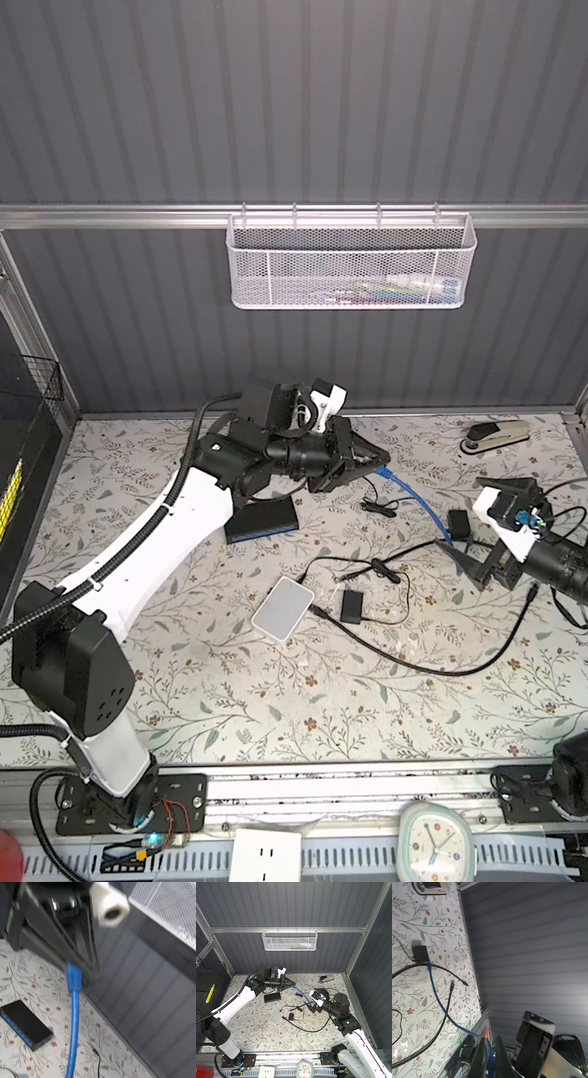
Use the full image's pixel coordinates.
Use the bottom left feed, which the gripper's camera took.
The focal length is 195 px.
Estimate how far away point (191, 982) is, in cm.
52.6
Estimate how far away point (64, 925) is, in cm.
18.3
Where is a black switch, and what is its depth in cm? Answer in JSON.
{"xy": [25, 1025], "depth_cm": 50.3}
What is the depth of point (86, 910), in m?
0.184
